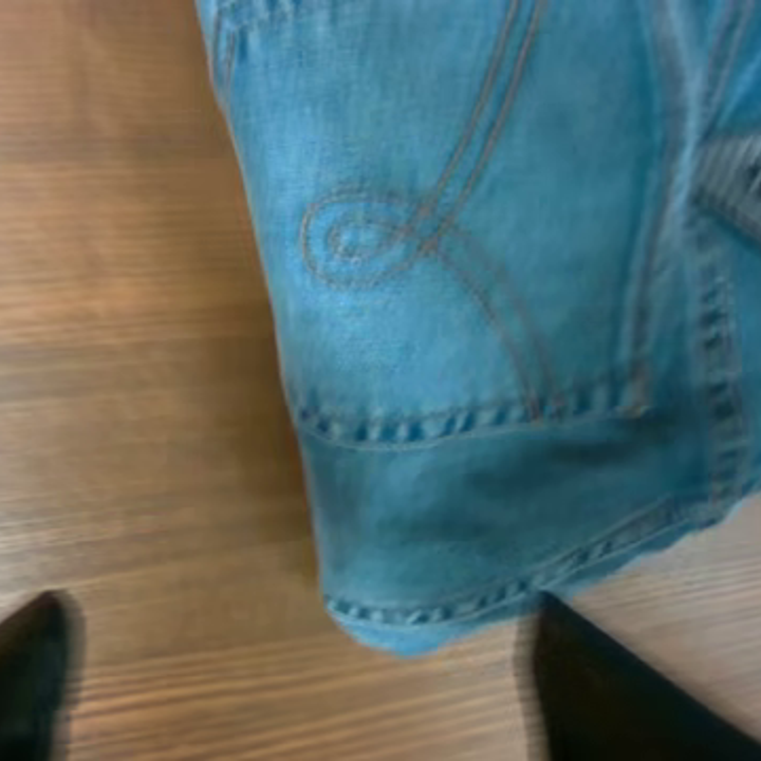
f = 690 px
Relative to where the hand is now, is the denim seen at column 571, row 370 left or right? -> right
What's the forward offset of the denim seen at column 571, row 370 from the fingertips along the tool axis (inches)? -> 5.7
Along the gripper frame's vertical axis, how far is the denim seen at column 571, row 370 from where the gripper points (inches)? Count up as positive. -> -1.2
